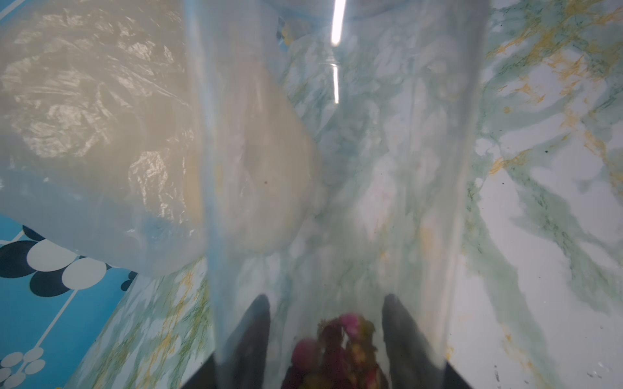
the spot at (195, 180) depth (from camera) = 5.5 inches
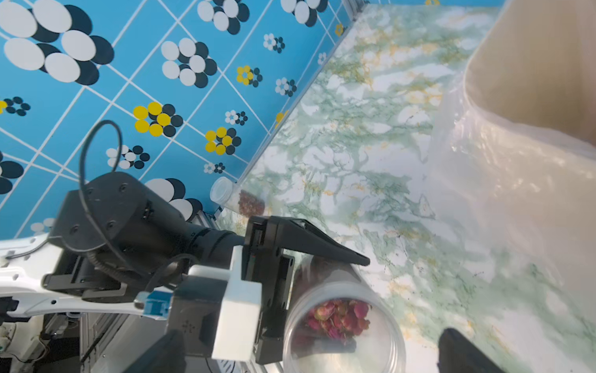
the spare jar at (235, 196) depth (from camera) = 24.6 inches
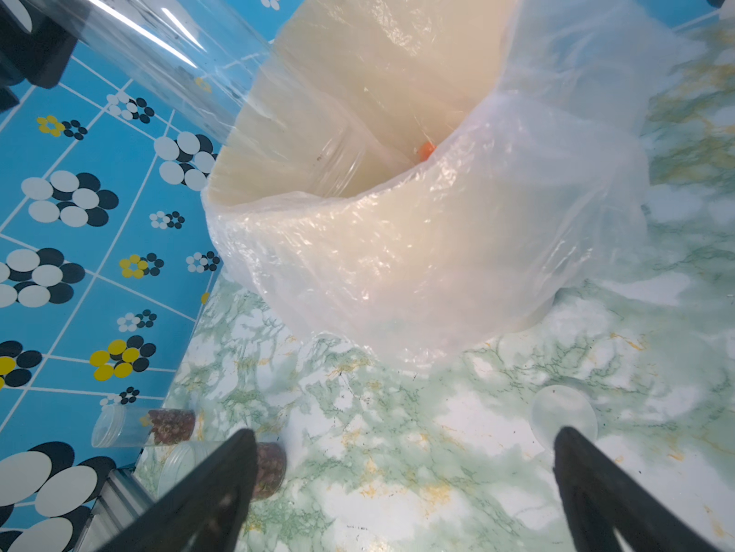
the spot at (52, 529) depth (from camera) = 24.6 inches
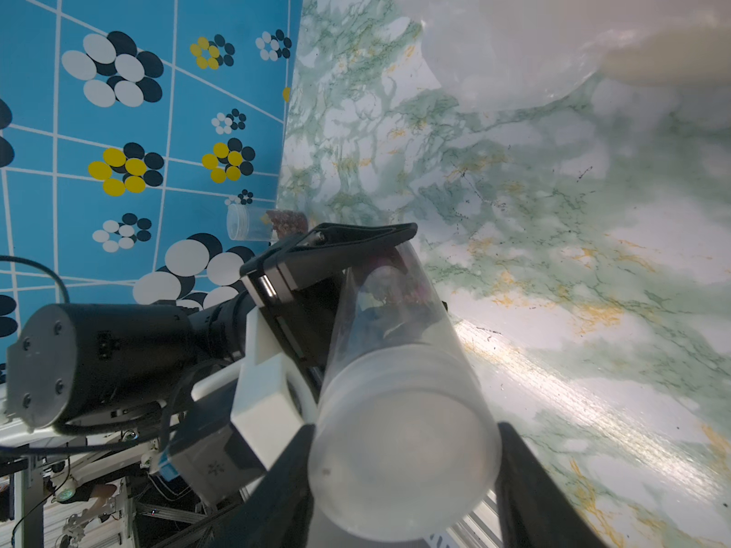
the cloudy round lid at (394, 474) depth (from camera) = 3.2 inches
